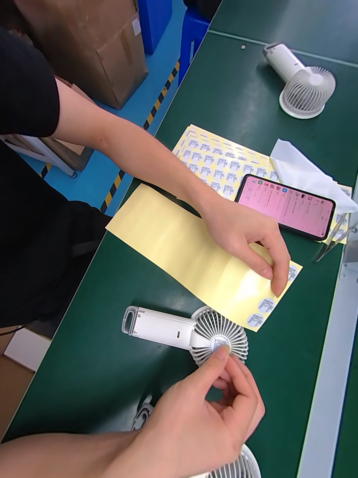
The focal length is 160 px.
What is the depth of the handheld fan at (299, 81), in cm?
34.0
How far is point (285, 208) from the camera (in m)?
0.279
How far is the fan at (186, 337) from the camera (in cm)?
24.0
